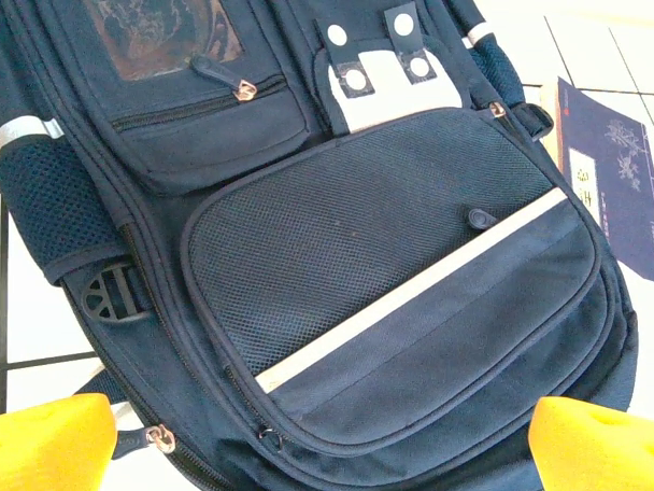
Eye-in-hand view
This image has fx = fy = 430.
Q1. A helper must lay a rope straight from the camera to one object. Which requires the longest rope, the zip @ (272, 85) or the navy book @ (597, 145)?
A1. the navy book

Q2. From the camera's angle, does the navy book @ (597, 145) head right if it's pushed at the zip @ (272, 85)?
A2. no

Q3. If the zip @ (272, 85) were shoved straight toward the navy book @ (597, 145), which way would it slide in the camera's view, right or left?
A3. right

